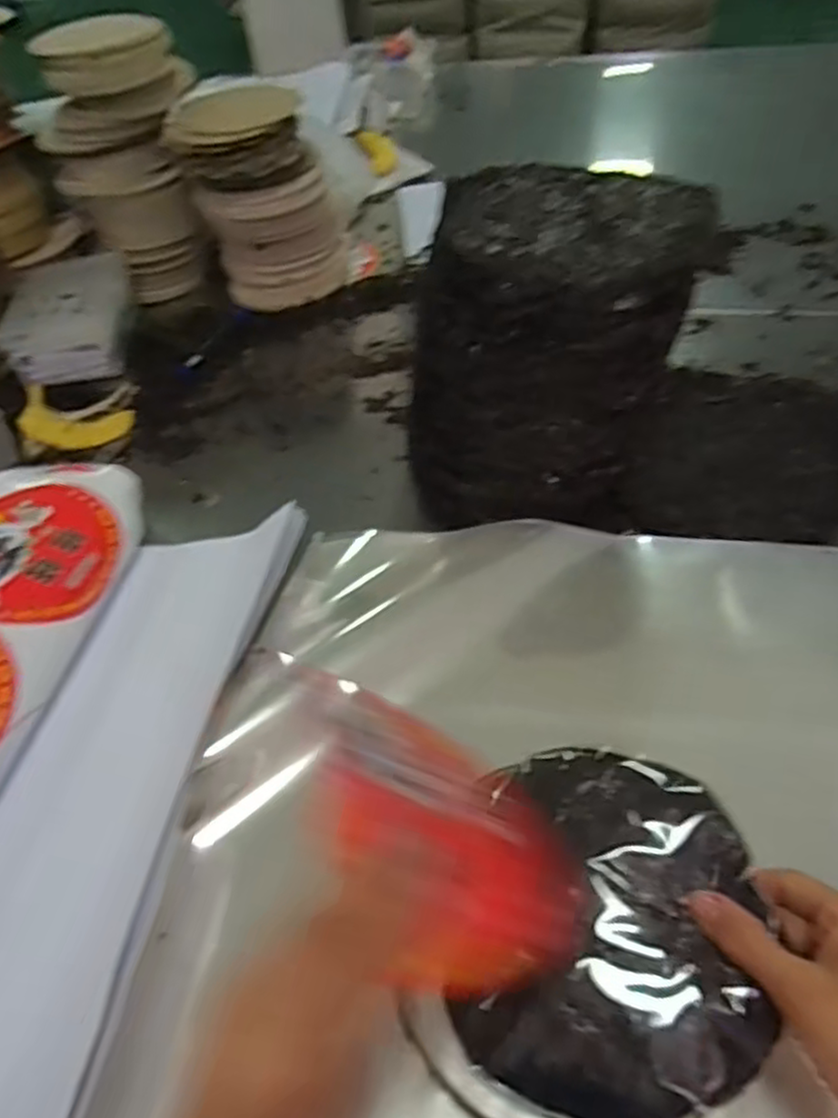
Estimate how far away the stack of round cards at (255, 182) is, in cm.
87.0
